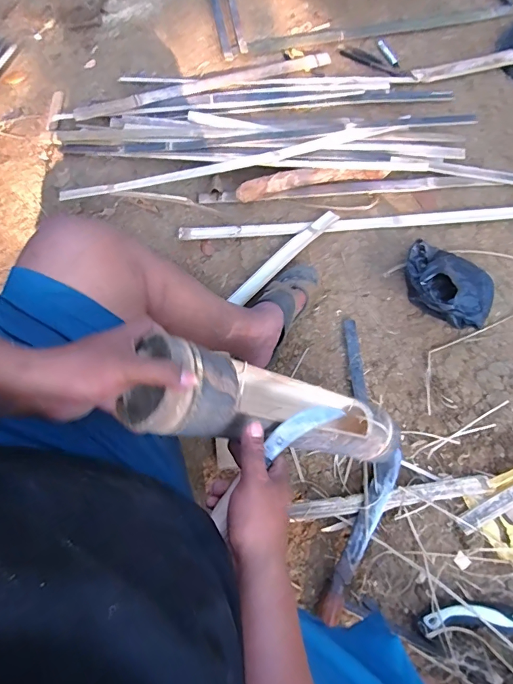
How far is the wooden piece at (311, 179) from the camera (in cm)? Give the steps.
Endpoints: (236, 198), (389, 171)
True span ~ 39.0 cm
Apparent span = sqrt((389 - 236)**2 + (198 - 171)**2) = 155 px
Focal length ~ 410 px
Depth = focal length * true span / apparent span = 410 * 39.0 / 155 = 103.2 cm
